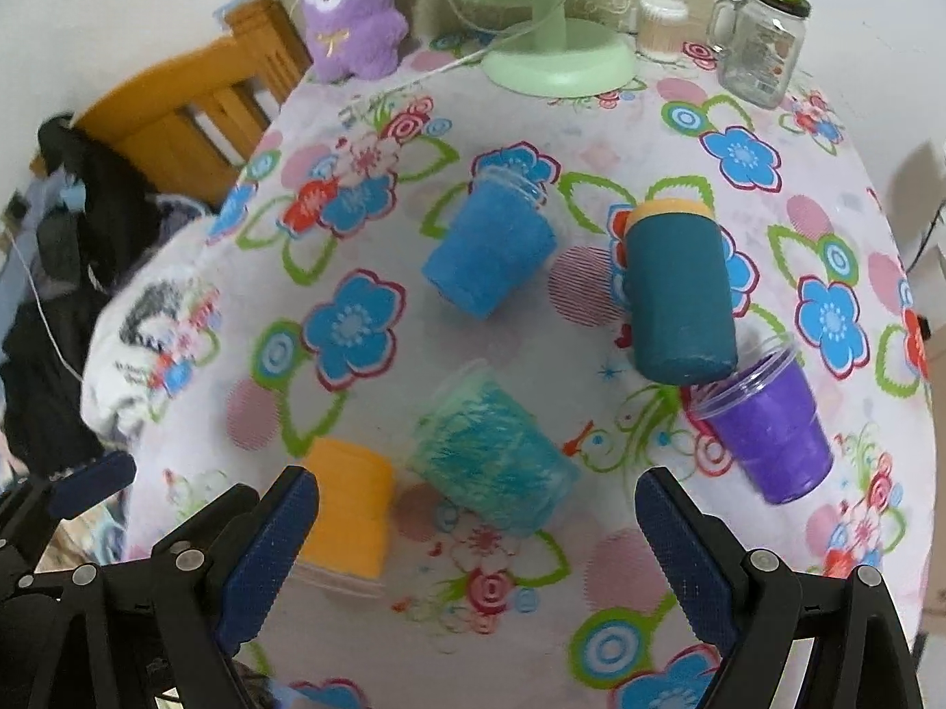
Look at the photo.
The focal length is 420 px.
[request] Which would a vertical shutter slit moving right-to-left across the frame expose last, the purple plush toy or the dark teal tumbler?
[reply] the purple plush toy
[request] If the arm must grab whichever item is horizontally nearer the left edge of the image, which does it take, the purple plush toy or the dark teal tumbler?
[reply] the purple plush toy
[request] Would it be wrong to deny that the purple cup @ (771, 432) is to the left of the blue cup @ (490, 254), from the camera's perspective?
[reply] no
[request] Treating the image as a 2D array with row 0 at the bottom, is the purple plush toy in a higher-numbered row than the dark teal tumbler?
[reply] yes
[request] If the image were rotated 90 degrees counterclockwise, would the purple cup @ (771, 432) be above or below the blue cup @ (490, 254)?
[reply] above
